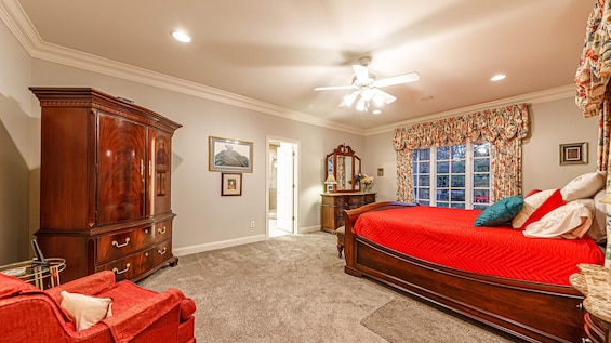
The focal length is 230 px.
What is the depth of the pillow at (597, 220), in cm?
165.7
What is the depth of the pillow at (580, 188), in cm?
182.6
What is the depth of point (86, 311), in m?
1.107
